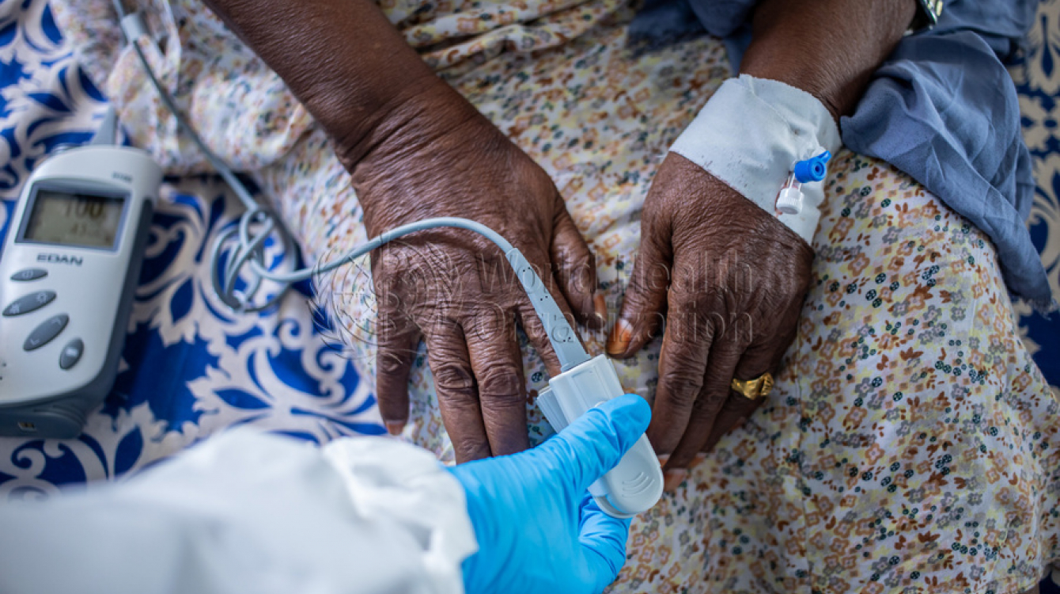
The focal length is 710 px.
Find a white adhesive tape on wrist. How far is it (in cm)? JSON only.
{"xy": [761, 142], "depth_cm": 29.4}
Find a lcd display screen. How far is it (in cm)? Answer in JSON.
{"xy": [74, 218], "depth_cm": 36.0}
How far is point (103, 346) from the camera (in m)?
0.34
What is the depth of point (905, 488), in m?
0.29
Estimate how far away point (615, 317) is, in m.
0.31
